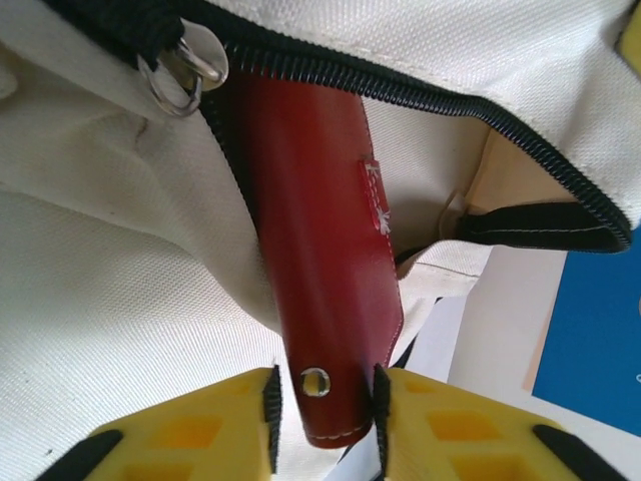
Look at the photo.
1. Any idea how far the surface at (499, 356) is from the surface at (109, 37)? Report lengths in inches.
about 29.1 in
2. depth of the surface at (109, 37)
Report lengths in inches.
about 2.1 in
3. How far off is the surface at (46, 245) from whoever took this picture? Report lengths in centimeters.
about 9.8 cm
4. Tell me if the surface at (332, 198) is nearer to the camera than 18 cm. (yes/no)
yes
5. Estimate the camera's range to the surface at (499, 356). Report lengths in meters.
about 0.671 m
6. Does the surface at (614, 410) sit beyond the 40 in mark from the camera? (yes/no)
no
